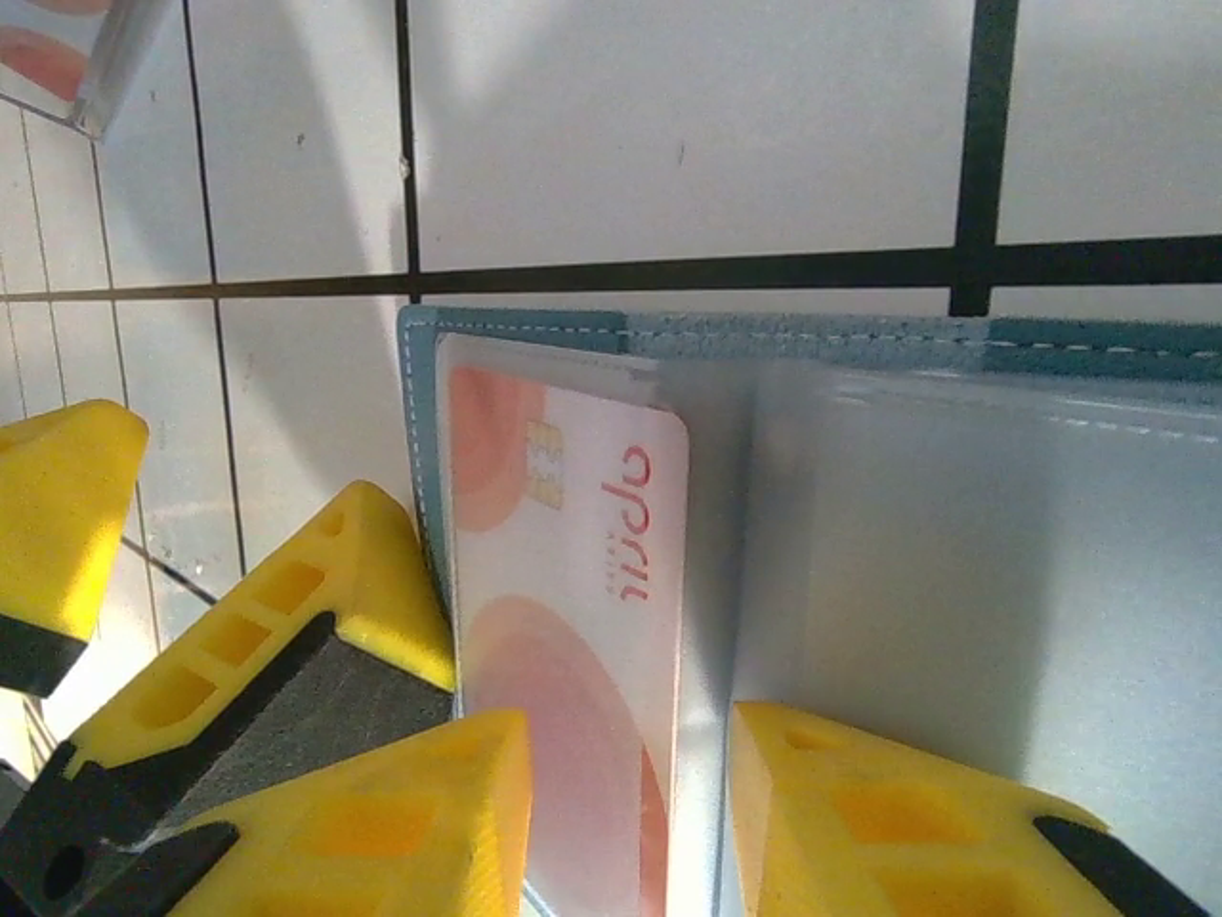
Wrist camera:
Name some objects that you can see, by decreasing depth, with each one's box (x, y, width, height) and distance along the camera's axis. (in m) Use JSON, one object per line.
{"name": "pink bank card", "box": [443, 363, 246, 554], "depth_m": 0.099}
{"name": "blue card holder", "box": [399, 306, 823, 600], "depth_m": 0.072}

